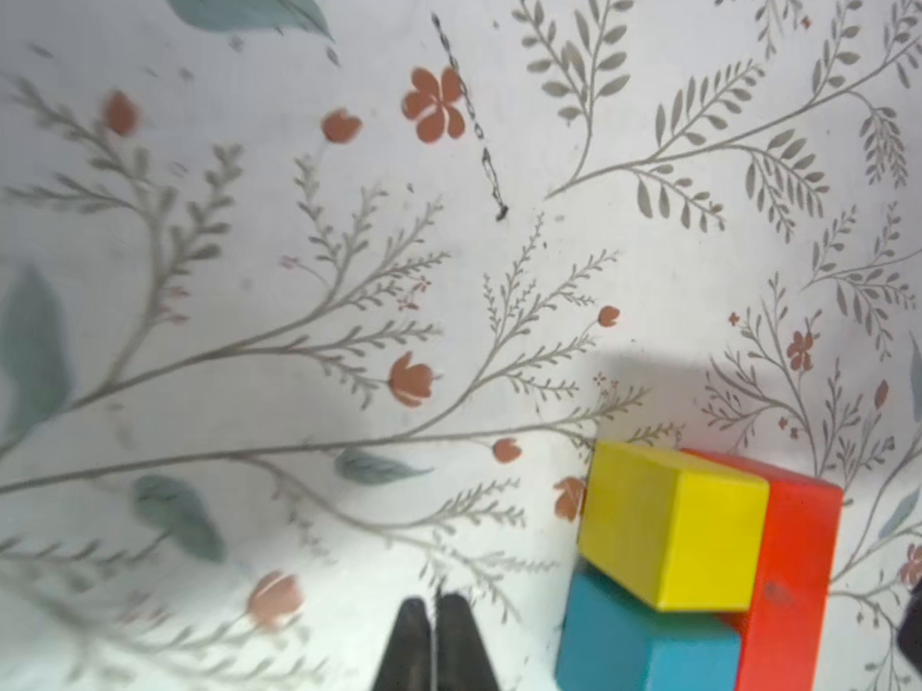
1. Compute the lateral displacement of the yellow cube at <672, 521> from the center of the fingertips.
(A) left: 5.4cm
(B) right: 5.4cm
B
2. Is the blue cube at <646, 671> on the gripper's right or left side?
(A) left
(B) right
B
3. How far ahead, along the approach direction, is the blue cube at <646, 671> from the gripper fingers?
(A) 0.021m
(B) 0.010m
B
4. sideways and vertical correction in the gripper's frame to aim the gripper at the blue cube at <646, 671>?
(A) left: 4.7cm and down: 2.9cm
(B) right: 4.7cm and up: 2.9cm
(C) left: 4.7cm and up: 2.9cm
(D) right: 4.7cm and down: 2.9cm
D
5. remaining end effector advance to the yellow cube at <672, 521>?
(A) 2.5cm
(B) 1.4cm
A
